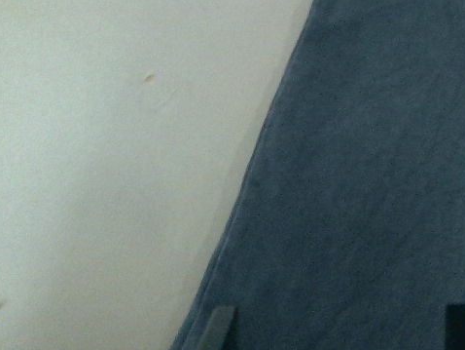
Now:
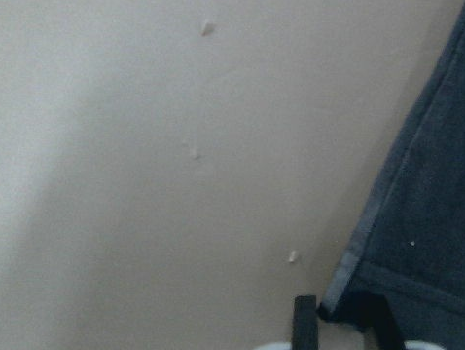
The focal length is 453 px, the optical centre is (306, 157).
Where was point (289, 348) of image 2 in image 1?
on the gripper
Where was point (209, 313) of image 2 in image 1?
out of view
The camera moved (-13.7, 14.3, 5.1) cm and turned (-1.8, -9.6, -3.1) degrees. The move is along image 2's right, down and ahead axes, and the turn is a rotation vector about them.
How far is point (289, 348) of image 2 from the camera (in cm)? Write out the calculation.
In image 1: it moves with the camera, so can't triangulate
Estimated depth: about 12.1 cm
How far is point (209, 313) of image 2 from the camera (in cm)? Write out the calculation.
In image 1: out of view, so can't triangulate
Estimated depth: about 17.5 cm
